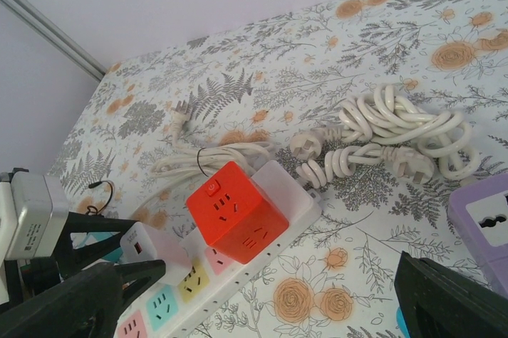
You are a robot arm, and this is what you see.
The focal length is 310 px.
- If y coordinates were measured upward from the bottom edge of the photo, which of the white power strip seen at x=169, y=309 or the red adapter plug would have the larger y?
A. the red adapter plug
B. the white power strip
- A
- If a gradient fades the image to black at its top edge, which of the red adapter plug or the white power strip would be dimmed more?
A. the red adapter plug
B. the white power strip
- A
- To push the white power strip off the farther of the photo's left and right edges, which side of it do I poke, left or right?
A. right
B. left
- B
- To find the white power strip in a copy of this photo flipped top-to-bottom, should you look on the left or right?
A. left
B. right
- A
